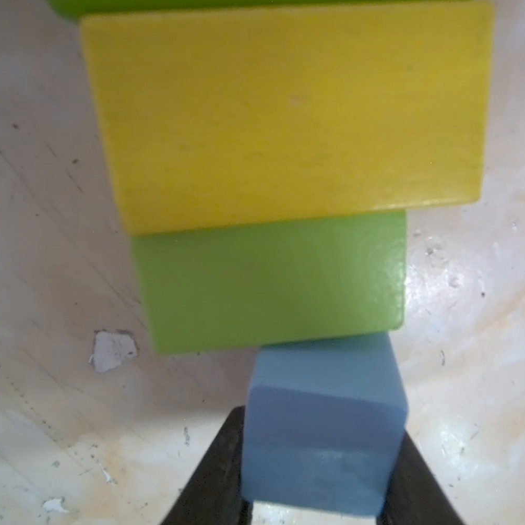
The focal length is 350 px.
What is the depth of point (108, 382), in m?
0.10
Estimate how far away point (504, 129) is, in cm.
8.6
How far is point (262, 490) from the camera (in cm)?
7.2
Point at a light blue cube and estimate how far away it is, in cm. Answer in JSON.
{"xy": [325, 420], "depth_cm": 6.7}
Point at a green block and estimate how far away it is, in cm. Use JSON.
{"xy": [308, 278], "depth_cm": 6.5}
